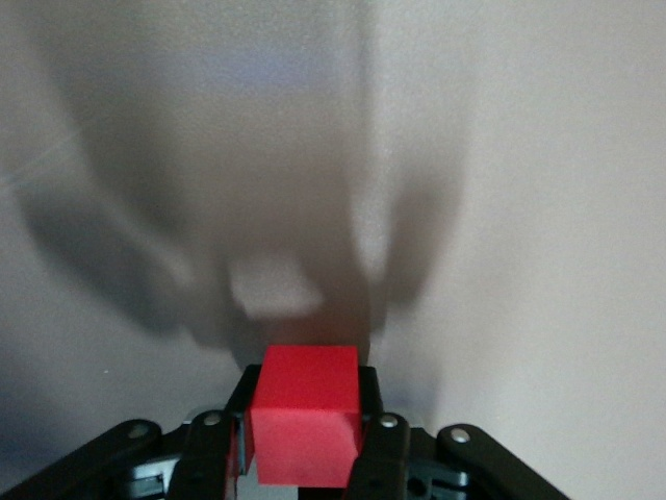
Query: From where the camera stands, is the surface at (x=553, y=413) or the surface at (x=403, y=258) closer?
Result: The surface at (x=403, y=258)
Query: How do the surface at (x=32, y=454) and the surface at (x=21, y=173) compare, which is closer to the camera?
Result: The surface at (x=21, y=173)
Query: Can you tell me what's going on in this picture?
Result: A black gripper is holding a red block between its fingers above a plain pale surface with shadows cast across it.
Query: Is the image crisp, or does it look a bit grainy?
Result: A bit grainy and soft.
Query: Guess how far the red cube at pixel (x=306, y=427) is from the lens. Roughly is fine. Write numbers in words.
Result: Twelve centimetres
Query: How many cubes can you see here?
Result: There is just one cube.
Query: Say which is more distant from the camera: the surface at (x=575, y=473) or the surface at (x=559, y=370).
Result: The surface at (x=575, y=473)
